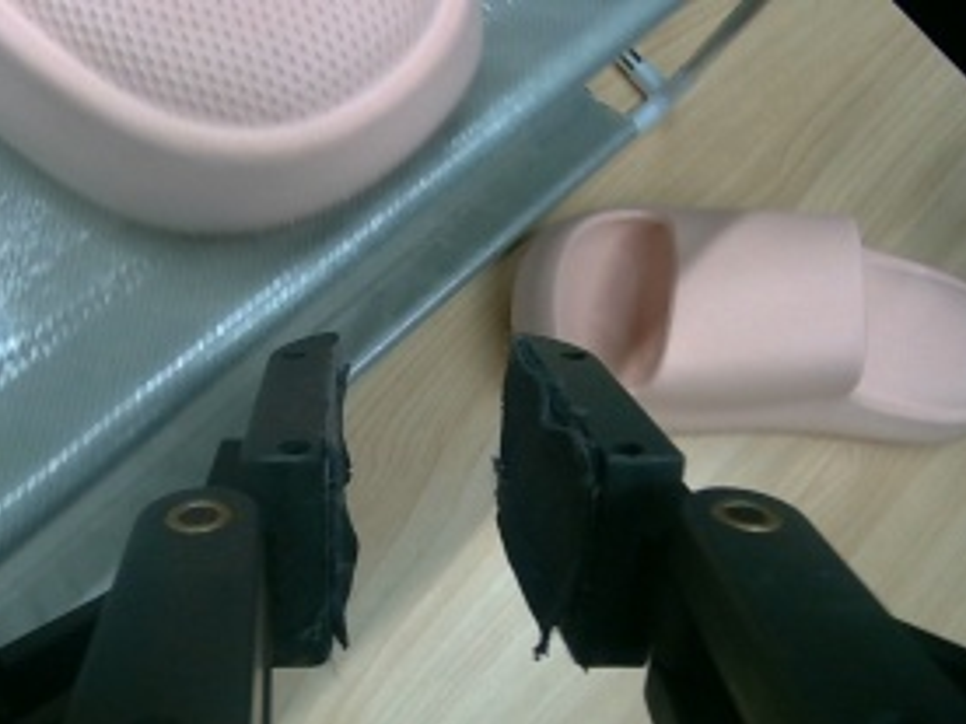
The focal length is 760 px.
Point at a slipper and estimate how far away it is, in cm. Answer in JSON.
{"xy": [764, 327], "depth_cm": 30.3}
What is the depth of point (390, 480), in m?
0.33
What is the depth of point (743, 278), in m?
0.30
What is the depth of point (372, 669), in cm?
31.5
